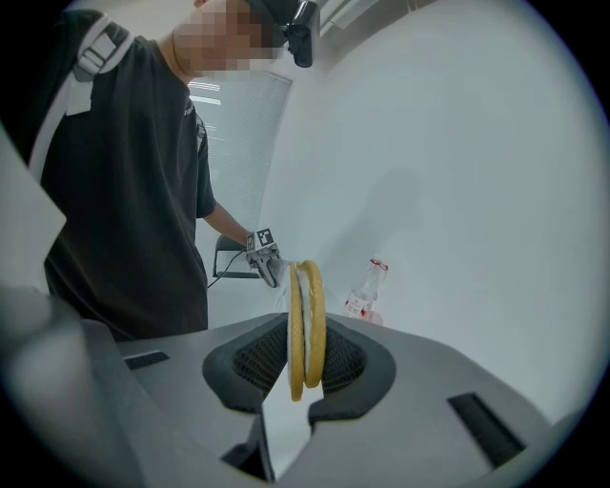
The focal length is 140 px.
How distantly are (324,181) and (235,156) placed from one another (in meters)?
0.896

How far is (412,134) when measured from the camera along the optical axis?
382 mm

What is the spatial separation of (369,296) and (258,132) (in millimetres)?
1487

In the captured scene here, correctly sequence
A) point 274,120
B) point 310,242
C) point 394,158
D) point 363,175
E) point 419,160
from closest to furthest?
1. point 419,160
2. point 394,158
3. point 363,175
4. point 310,242
5. point 274,120

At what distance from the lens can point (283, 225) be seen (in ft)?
3.975

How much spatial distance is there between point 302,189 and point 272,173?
1.597 ft

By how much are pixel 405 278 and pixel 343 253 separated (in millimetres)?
305

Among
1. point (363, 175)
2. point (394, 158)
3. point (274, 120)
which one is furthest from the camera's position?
point (274, 120)

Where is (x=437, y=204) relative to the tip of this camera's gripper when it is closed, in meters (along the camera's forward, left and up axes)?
(0.225, -0.400, 0.162)

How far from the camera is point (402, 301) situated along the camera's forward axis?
403 millimetres

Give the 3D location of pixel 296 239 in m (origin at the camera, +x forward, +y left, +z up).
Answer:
(1.023, 0.054, 0.011)

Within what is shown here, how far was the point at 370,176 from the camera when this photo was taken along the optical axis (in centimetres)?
54.6

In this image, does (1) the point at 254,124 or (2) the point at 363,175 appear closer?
(2) the point at 363,175

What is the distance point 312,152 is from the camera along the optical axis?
87.7 centimetres

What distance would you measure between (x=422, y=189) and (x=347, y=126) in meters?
0.540

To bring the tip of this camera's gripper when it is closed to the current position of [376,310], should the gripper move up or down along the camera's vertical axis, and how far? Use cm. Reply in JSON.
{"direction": "down", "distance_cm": 20.8}

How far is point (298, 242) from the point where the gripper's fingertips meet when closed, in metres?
0.895

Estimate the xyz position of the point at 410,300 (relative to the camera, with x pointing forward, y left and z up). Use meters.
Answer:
(0.381, -0.338, -0.190)

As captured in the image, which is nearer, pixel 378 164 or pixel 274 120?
pixel 378 164

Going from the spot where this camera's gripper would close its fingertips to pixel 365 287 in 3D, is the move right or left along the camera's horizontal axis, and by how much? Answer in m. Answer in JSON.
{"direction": "right", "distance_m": 0.234}

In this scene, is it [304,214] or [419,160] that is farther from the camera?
[304,214]

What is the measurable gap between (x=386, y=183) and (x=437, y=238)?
275mm

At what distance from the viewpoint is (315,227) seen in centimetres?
84.5

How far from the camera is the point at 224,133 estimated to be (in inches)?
39.30

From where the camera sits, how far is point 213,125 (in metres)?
0.933

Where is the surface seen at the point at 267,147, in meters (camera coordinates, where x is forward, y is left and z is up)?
(1.161, 0.339, 0.861)
